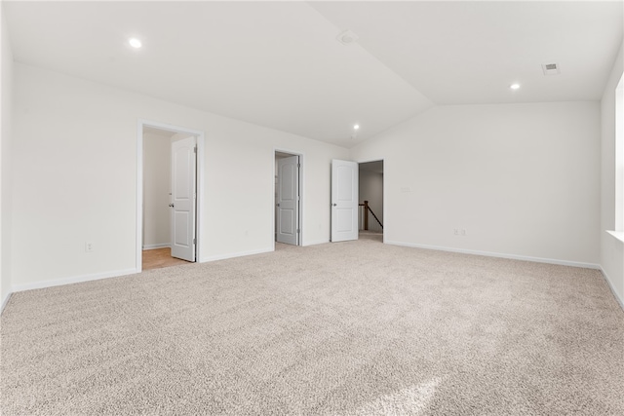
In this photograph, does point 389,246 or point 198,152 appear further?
point 389,246

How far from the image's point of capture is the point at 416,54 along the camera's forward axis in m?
3.46

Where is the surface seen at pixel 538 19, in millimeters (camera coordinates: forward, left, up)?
(2506, -2010, 1669)

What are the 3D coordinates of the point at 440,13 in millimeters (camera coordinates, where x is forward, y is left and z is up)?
(2611, -1185, 1802)

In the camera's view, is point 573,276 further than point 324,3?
Yes

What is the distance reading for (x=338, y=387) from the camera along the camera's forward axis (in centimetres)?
141

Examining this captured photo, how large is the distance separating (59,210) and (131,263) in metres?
0.99

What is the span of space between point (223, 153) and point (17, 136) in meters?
2.39

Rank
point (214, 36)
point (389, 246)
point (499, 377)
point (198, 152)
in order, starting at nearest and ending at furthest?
point (499, 377) → point (214, 36) → point (198, 152) → point (389, 246)

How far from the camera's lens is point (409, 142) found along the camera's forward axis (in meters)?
6.04

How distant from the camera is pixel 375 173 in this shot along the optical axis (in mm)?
10984

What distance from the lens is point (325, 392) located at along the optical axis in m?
1.37

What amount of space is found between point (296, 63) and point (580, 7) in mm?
2711

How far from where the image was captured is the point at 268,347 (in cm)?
180

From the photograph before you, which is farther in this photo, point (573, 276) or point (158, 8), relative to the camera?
point (573, 276)

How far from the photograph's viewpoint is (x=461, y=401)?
131 centimetres

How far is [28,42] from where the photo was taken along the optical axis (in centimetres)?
266

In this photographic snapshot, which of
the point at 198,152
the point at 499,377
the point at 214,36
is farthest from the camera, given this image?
the point at 198,152

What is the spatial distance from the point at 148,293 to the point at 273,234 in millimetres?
2799

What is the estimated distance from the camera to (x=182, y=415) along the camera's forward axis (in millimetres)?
1210

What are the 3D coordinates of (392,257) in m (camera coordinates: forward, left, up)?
(4.79, -1.36, -0.84)

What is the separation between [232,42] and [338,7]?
1.16 m

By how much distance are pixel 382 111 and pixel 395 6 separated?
2.93 metres
